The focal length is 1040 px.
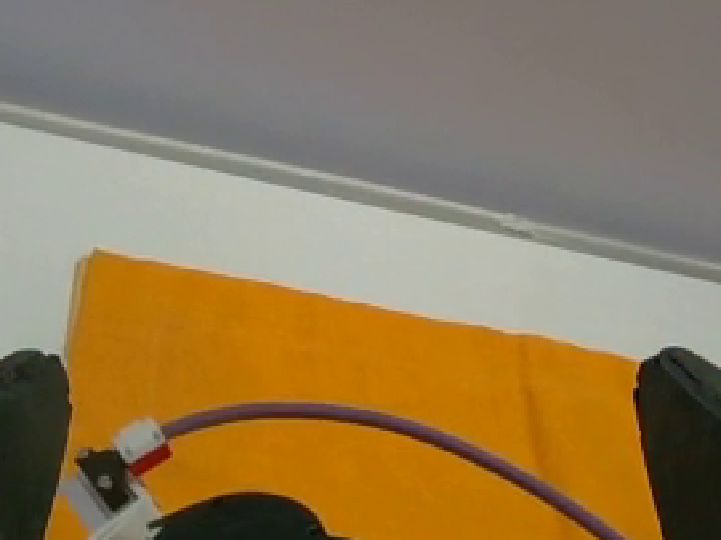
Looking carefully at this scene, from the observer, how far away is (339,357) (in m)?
0.645

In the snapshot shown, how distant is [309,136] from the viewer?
0.773m

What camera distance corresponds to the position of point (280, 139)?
772 millimetres

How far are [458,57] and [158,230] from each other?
0.794 ft

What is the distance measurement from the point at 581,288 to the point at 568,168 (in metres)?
0.095

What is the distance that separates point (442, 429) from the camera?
0.627m

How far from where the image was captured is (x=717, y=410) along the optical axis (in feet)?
0.383

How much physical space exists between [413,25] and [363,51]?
4.0 centimetres

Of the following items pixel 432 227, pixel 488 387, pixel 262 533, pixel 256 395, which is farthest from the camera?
pixel 432 227

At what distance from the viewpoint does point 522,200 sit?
825 millimetres

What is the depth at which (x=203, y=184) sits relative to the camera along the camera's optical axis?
728 millimetres

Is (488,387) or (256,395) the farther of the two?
(488,387)

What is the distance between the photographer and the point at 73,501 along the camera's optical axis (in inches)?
16.66

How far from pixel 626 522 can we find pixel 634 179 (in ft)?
0.986

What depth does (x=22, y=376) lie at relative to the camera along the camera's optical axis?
0.442 ft

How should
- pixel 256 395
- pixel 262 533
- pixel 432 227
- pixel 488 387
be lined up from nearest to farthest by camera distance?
pixel 262 533 < pixel 256 395 < pixel 488 387 < pixel 432 227

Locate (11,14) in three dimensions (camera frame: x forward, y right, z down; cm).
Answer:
(69.3, -23.0, -17.0)

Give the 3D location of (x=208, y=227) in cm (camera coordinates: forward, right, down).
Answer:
(69.6, -10.0, -2.9)

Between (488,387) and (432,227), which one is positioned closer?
(488,387)

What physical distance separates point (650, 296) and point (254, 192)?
0.318 meters

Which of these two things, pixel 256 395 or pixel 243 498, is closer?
pixel 243 498

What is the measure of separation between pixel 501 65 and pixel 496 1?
5.1 cm

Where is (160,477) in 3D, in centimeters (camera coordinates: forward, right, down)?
(54.2, -10.2, 10.7)
